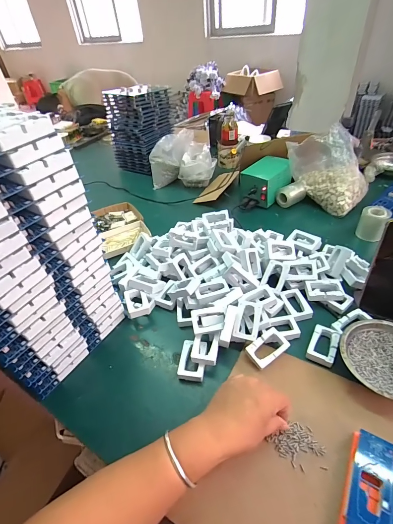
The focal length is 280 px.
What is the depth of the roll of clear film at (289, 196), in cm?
77.5
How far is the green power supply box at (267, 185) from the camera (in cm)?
79.6
